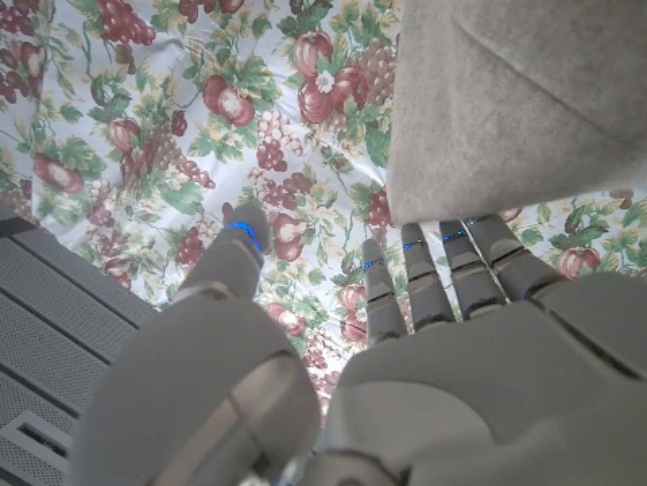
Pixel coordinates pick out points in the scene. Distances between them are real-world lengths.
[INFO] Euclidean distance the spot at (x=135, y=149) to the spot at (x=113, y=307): 1.093 meters
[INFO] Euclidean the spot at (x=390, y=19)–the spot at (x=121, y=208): 0.617 meters
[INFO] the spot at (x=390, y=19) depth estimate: 0.485 meters
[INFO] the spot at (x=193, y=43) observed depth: 0.578 meters
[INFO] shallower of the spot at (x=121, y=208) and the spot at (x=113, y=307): the spot at (x=121, y=208)
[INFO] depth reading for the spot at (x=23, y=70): 0.653 meters
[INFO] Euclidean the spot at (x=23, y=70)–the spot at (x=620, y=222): 1.143 meters
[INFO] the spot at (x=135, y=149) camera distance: 0.665 meters
